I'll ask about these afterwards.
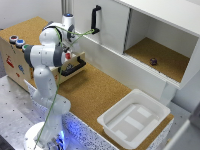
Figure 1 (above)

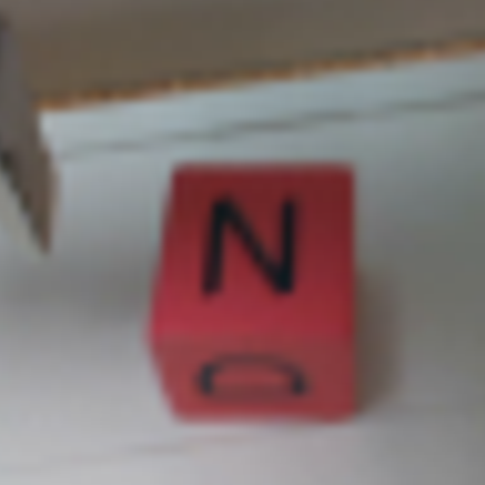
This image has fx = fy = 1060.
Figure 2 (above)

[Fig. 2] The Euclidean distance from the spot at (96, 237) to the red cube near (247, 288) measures 2.6 in.
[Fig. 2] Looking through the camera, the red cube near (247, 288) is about 7.6 in away.
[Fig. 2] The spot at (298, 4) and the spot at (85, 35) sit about 2.9 in from each other.
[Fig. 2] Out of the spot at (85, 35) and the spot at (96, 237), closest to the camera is the spot at (96, 237).
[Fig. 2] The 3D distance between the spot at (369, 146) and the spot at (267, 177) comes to 2.2 in.
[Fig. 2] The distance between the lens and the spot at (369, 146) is 10.1 in.
